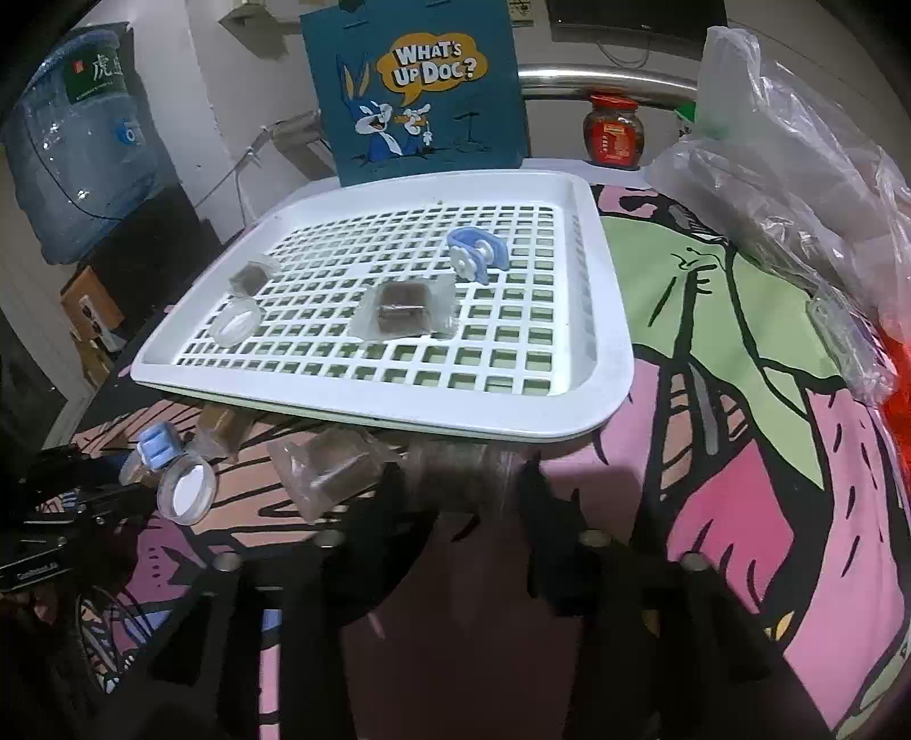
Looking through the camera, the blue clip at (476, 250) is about 182 mm away.
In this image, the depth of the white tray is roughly 153 mm.
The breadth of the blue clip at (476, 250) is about 34 mm.
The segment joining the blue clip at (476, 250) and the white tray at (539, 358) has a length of 72 mm.
